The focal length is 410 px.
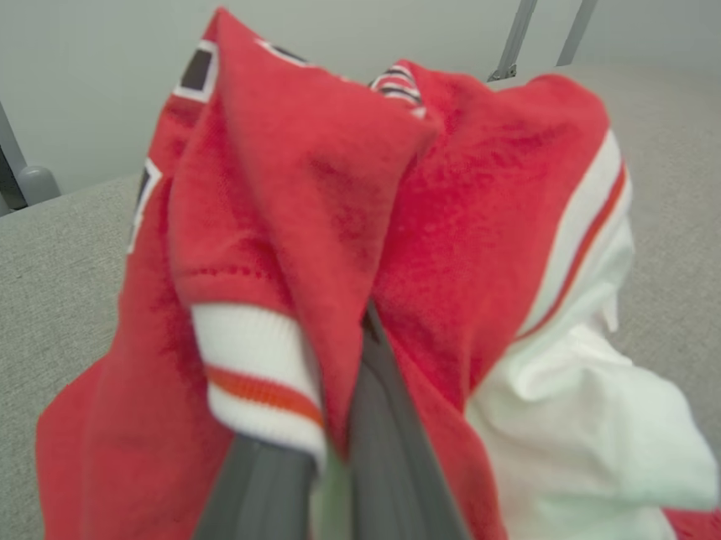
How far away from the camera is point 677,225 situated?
295 millimetres

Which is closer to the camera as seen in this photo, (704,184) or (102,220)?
(102,220)

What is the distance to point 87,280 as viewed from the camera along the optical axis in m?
0.223

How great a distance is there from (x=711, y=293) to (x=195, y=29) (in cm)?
58.4

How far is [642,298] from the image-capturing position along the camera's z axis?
239 mm

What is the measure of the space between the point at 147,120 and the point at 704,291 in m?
0.608

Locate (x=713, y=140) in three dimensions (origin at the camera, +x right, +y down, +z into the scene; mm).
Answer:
(351, -129, 412)

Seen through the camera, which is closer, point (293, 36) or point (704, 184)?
point (704, 184)

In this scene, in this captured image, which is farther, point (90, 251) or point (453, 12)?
point (453, 12)

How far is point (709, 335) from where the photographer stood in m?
0.226

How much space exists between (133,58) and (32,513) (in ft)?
1.663

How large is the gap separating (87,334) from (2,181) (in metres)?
0.415

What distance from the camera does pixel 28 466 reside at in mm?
154

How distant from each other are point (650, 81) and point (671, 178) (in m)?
0.307

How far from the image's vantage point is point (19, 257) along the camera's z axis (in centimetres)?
24.0

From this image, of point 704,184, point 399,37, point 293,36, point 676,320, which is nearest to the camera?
point 676,320

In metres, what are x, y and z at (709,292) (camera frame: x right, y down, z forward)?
(0.207, 0.013, 0.250)

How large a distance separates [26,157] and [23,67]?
107 millimetres

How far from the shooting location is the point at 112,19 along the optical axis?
0.432 meters

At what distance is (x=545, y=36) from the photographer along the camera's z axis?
38.20 inches

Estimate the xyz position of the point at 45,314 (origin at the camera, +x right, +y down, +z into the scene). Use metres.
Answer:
(-0.168, 0.024, 0.205)

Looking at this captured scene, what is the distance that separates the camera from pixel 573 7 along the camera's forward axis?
0.891 meters

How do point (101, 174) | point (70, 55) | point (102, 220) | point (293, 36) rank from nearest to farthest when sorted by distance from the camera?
point (102, 220) < point (70, 55) < point (101, 174) < point (293, 36)
